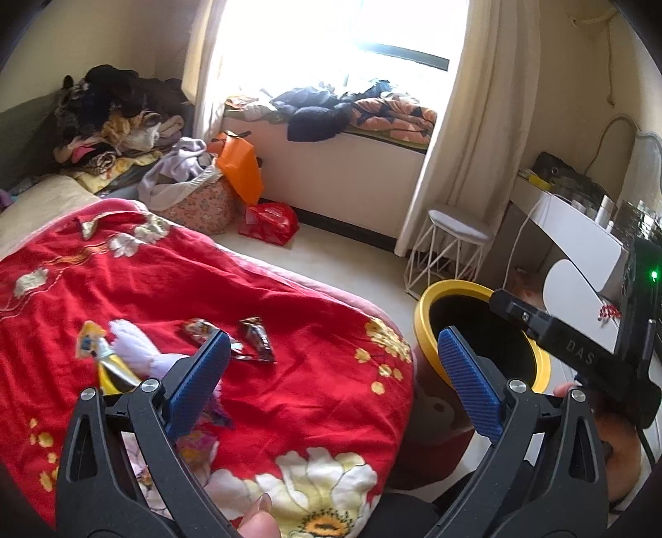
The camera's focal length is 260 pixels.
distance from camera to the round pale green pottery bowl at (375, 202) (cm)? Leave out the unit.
not visible
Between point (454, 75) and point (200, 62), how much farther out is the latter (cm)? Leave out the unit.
32.2
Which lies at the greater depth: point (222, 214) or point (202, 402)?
point (222, 214)
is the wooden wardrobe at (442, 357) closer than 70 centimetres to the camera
no wooden wardrobe in view
